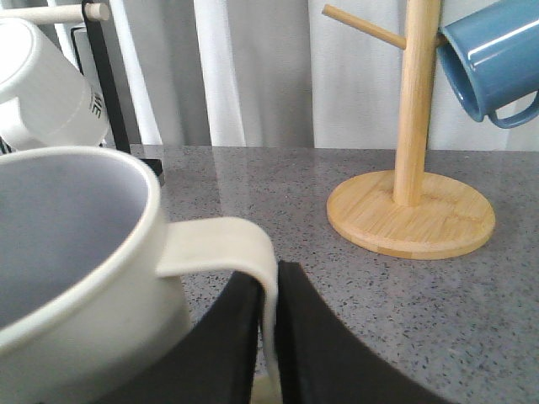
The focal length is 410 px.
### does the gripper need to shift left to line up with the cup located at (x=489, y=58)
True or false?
False

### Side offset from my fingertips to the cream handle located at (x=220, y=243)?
Should be 0.013 metres to the left.

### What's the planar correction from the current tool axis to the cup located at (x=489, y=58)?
You'd move 0.136 metres to the right and 0.059 metres up.

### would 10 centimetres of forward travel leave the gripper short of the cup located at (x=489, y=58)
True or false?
True

